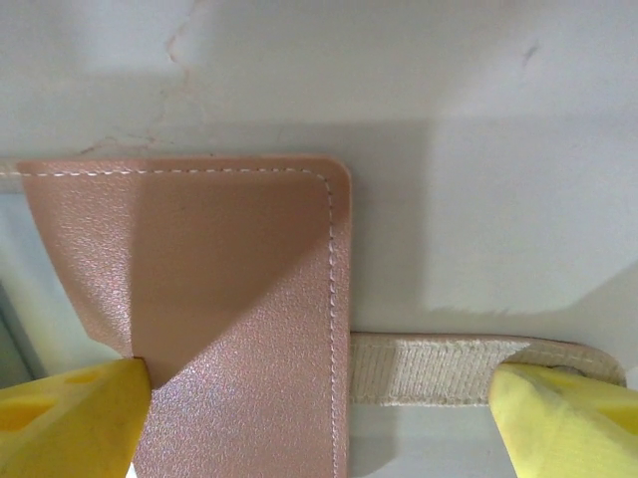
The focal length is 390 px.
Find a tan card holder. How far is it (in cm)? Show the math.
Position in the image: (204, 266)
Edge pixels: (81, 317), (347, 317)
Apparent size = 347 − 81 = 266 px
True size ≈ 5.8 cm
Depth = focal length × true size / apparent size = 390 × 5.8 / 266 = 8.5 cm
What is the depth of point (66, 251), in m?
0.078
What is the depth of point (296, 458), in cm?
10.0
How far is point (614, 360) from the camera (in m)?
0.083
